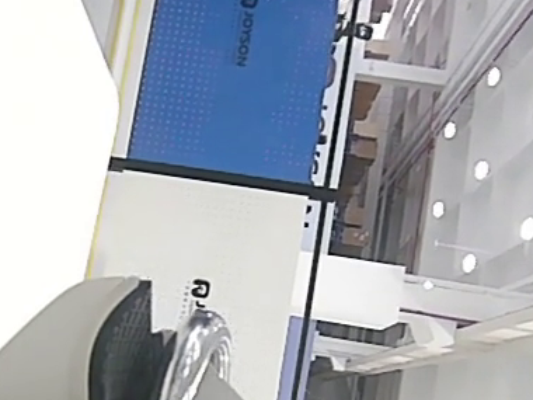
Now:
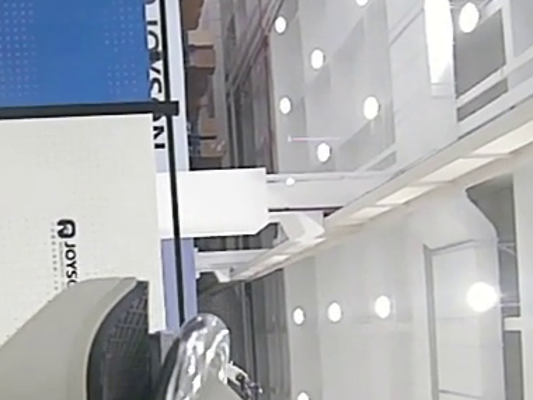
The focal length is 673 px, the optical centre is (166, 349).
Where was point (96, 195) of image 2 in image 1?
[234, 262]
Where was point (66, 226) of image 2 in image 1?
[200, 286]
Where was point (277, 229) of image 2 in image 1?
[404, 330]
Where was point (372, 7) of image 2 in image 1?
out of view
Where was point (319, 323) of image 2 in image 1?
out of view
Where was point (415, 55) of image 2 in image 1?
out of view
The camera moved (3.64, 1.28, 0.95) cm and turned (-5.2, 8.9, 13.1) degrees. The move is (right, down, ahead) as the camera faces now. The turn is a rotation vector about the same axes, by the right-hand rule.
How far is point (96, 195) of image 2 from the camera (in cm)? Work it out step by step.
Same point in image 1: (234, 262)
Lens distortion: small
With the camera's turn undone = (234, 262) rotated by (5.2, -8.9, -13.1) degrees = (101, 198)
Shift in x = 101 - 96 = 5 px, too small to triangulate
Depth by eye ~ 328.0 cm
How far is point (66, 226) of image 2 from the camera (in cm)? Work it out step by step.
Same point in image 1: (200, 286)
Lens distortion: small
With the camera's turn undone = (200, 286) rotated by (5.2, -8.9, -13.1) degrees = (73, 229)
Shift in x = 73 - 66 = 7 px, too small to triangulate
Depth by eye ~ 328.1 cm
